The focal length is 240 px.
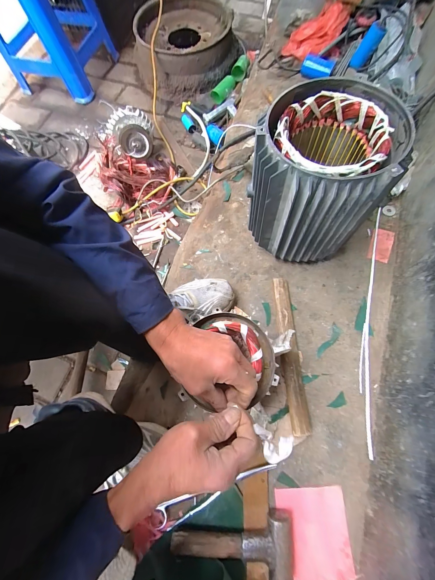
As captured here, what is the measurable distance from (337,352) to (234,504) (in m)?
0.355

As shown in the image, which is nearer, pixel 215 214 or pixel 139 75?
pixel 215 214

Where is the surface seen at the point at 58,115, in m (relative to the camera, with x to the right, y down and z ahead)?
(-0.718, -0.791, 1.078)

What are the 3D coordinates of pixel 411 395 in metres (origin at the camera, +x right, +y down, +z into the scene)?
(0.331, 0.179, 0.406)

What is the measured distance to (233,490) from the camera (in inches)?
17.51

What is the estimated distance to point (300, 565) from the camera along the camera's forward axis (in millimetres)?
412

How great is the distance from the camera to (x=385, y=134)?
37.5 cm

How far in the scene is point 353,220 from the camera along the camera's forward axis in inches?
16.90

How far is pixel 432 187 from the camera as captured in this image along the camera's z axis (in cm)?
52.4

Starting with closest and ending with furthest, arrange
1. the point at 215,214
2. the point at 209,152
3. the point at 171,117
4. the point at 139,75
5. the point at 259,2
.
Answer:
the point at 215,214, the point at 209,152, the point at 171,117, the point at 139,75, the point at 259,2

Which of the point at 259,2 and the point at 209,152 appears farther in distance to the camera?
the point at 259,2

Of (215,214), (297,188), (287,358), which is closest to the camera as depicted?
(297,188)

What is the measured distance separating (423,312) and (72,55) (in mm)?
1535

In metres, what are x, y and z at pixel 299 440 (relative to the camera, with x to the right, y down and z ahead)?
(0.160, 0.294, 0.466)

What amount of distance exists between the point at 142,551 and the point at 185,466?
1.073 feet

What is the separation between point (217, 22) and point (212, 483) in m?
1.590

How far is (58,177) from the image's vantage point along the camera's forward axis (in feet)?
0.855

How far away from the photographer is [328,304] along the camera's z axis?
0.558 meters

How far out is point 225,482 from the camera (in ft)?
0.757

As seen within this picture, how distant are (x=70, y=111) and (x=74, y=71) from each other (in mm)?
159

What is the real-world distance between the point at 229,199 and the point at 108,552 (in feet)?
2.263

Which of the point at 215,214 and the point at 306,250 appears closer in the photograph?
the point at 306,250

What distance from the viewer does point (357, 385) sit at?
497mm
